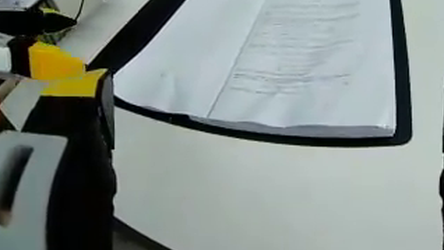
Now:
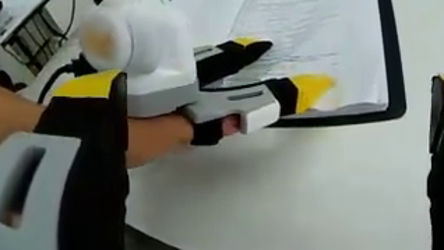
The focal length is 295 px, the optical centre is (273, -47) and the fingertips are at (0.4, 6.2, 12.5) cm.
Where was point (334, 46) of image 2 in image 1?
[346, 68]
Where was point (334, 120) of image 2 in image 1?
[341, 142]
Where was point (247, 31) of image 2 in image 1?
[261, 43]
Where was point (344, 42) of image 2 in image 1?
[356, 64]
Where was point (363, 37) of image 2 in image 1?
[375, 60]
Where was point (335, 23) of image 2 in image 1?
[349, 44]
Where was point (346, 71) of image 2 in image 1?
[357, 93]
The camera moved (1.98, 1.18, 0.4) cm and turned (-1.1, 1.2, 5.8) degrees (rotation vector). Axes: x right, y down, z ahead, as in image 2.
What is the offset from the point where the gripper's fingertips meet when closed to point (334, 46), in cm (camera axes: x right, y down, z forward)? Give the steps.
In image 1: (346, 68)
Lens distortion: too large to triangulate
Estimated depth: about 28.1 cm
Right of the camera: about 6.1 cm
Down from the camera: about 9.4 cm
Offset = (right, down, depth) - fingertips = (6.1, 9.4, 28.1) - (0.4, 6.2, 12.5) = (5.7, 3.2, 15.6) cm
Would the fingertips close on that exact spot? no
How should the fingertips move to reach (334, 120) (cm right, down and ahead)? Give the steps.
In image 1: (341, 142)
Lens distortion: too large to triangulate
Estimated depth: about 21.8 cm
Right of the camera: about 5.2 cm
Down from the camera: about 14.3 cm
Offset = (right, down, depth) - fingertips = (5.2, 14.3, 21.8) - (0.4, 6.2, 12.5) = (4.8, 8.1, 9.3) cm
Would the fingertips close on that exact spot? no
